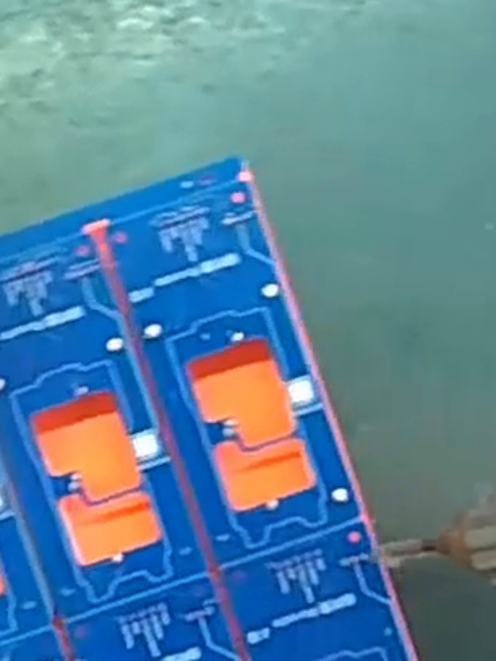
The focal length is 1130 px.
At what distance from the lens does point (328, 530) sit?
0.929ft

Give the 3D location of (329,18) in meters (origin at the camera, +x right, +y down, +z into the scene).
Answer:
(0.022, -0.084, 0.304)

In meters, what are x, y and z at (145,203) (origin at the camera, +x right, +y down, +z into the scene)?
(-0.026, -0.032, 0.281)

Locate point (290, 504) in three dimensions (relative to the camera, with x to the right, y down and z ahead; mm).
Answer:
(11, 44, 282)

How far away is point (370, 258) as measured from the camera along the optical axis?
306 millimetres

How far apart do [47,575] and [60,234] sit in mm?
85

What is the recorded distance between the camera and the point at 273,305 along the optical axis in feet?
0.927

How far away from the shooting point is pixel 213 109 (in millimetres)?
302

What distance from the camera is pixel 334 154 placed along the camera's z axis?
306 mm

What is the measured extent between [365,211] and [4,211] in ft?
0.317

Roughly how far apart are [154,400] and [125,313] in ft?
0.075

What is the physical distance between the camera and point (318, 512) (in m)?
0.283

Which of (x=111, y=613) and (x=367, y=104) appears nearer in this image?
(x=111, y=613)

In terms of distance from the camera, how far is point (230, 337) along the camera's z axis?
0.282 m

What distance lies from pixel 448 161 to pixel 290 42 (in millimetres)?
53

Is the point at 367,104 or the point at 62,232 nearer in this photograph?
the point at 62,232

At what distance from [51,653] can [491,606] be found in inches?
4.56

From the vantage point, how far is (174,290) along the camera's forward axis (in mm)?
280

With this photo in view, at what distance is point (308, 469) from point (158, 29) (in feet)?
0.403

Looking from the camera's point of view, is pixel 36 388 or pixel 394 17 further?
pixel 394 17

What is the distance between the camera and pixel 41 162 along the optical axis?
29.7cm
